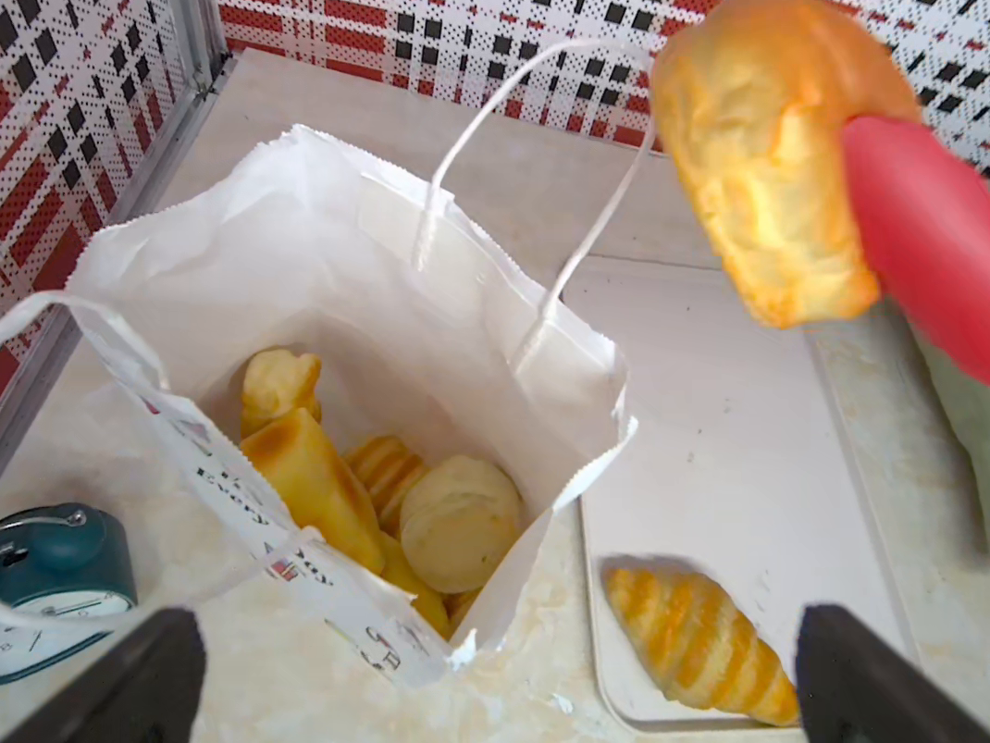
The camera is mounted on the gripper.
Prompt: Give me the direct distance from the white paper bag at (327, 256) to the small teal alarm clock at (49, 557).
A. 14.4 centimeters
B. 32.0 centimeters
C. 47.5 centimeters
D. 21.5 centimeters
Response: D

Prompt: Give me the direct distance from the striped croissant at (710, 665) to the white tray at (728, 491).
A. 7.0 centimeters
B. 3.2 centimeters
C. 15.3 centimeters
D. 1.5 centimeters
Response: C

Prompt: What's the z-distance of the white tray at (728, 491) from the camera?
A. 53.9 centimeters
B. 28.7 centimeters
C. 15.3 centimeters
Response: A

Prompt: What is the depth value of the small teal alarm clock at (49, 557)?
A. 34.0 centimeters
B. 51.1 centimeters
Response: A

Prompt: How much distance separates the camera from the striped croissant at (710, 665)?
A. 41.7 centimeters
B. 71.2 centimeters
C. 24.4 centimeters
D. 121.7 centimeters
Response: A

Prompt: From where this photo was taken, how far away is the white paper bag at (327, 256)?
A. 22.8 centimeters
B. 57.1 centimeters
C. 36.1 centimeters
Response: C

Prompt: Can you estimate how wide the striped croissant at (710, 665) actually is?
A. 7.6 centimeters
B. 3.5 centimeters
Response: A

